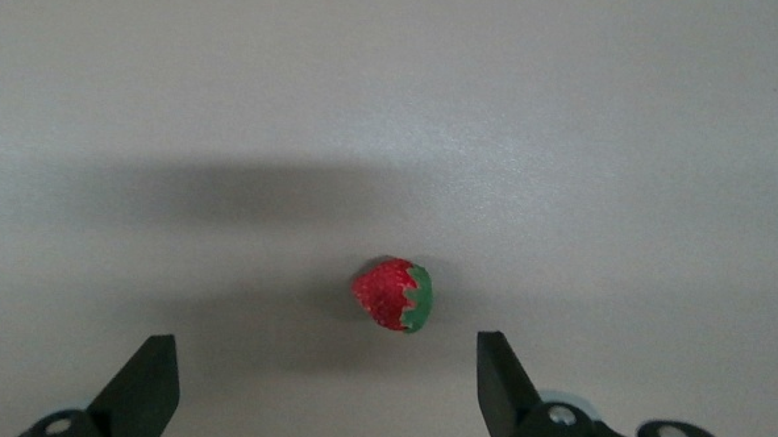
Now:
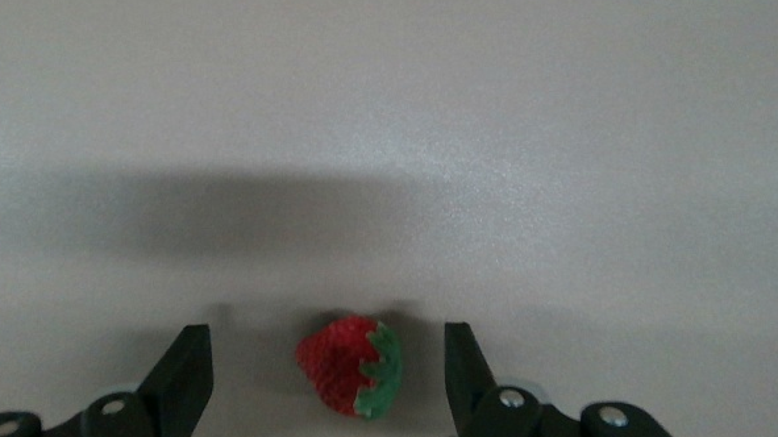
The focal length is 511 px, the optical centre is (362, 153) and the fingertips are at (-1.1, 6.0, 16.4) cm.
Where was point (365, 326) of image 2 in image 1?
[405, 265]
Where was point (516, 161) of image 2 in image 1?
[516, 137]
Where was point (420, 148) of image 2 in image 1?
[441, 129]
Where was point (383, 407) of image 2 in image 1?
[421, 320]
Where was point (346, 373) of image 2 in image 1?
[393, 298]
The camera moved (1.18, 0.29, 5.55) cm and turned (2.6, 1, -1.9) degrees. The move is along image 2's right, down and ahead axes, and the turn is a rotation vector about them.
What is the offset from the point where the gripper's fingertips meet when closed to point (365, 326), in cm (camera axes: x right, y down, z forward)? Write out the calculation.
In image 1: (405, 265)
Lens distortion: small
Without the rotation = (405, 265) rotated by (-2.6, -1, 1.9) degrees = (392, 291)
Disparity in y = 291 - 326 = -35 px
Pixels from centre = 291 - 153 = 138 px
Depth = (focal length · move down - pixels from centre · move ahead) / disparity = (511 · 0.29 - 138 · 5.55) / (-35) = (148.19 - 765.9) / (-35) = -617.71 / (-35) = 17.6 cm
Right of the camera = (x - centre x) · depth / focal length = (365 - 362) · 17.6 / 511 = 0.1 cm
Down from the camera = (y - centre y) · depth / focal length = (326 - 153) · 17.6 / 511 = 6.0 cm
Offset = (right, down, depth) - fingertips = (0.1, 6.0, 17.6) - (-1.1, 6.0, 16.4) = (1.2, 0.0, 1.2) cm
Between the fingers? maybe
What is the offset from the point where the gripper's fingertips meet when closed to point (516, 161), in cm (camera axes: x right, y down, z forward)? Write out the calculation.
In image 1: (516, 137)
Lens distortion: small
Without the rotation = (516, 137) rotated by (-2.6, -1, 1.9) degrees = (506, 165)
Disparity in x = 506 - 516 = -10 px
Pixels from centre = 506 - 362 = 144 px
Depth = (focal length · move right - pixels from centre · move ahead) / disparity = (511 · 1.18 - 144 · 5.55) / (-10) = (602.98 - 799.2) / (-10) = -196.22 / (-10) = 19.6 cm
Right of the camera = (x - centre x) · depth / focal length = (516 - 362) · 19.6 / 511 = 5.9 cm
Down from the camera = (y - centre y) · depth / focal length = (161 - 153) · 19.6 / 511 = 0.3 cm
Offset = (right, down, depth) - fingertips = (5.9, 0.3, 19.6) - (-1.1, 6.0, 16.4) = (7.0, -5.7, 3.2) cm
Between the fingers? no
